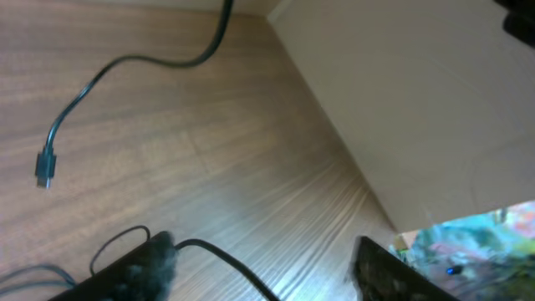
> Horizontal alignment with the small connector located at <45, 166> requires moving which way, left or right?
Left.
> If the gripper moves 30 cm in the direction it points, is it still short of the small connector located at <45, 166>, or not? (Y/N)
N.
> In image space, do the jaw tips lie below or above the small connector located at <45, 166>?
Below.
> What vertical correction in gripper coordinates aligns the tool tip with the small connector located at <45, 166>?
Down: 9.9 cm.
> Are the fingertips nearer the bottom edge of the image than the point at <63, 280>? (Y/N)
N.
